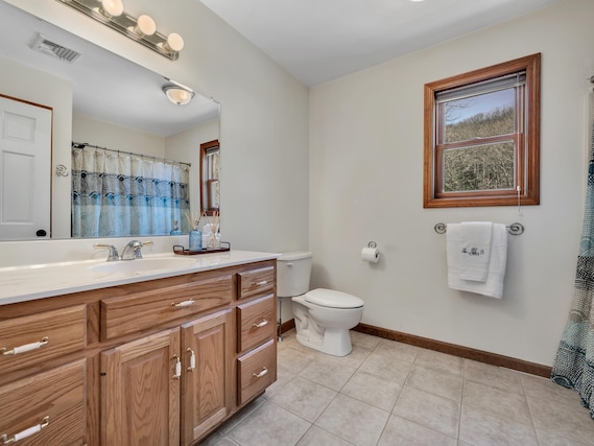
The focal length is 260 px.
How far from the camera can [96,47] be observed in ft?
4.09

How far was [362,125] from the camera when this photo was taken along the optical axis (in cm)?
244

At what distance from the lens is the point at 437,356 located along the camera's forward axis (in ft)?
6.71

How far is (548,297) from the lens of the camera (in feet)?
5.79

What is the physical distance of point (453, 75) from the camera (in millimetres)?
2058

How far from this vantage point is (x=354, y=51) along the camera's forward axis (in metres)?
2.17

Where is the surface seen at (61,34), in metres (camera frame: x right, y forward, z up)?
(-1.04, 1.14, 0.83)

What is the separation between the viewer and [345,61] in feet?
7.54

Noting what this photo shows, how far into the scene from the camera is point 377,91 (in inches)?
92.9

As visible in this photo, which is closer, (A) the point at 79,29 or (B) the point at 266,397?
(A) the point at 79,29

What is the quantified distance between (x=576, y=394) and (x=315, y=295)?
1661mm

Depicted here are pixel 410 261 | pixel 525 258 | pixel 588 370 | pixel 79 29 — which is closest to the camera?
pixel 79 29

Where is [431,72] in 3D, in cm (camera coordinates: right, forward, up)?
(107, 213, 120)

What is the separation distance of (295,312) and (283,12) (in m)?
2.27

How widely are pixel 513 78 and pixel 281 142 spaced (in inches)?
69.9

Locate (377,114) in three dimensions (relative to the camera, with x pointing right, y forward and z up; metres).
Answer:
(0.71, 2.36, 0.97)

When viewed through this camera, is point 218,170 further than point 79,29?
Yes

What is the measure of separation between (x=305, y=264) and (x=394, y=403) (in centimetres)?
114

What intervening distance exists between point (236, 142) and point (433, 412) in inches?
81.1

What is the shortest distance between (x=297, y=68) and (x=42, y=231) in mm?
2223

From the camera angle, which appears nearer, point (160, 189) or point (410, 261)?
point (160, 189)

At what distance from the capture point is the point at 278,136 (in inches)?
92.2

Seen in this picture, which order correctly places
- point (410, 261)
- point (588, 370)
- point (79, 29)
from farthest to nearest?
point (410, 261)
point (588, 370)
point (79, 29)
